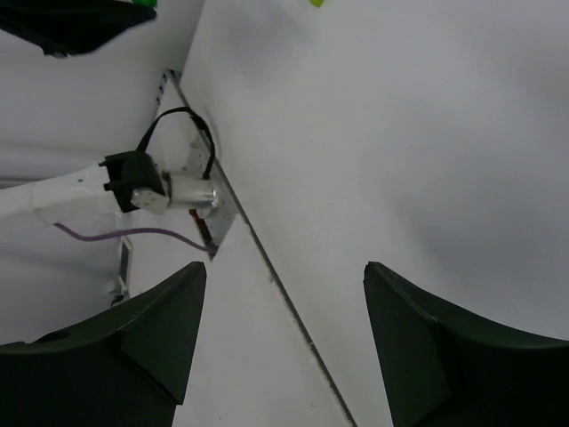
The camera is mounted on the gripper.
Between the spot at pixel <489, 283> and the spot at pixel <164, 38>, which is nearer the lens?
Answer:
The spot at pixel <489, 283>.
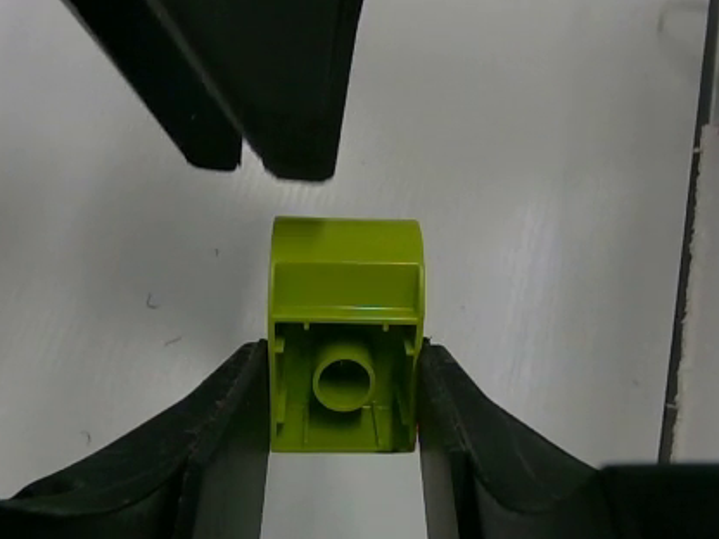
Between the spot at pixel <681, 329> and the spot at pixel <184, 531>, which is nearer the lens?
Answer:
The spot at pixel <184, 531>.
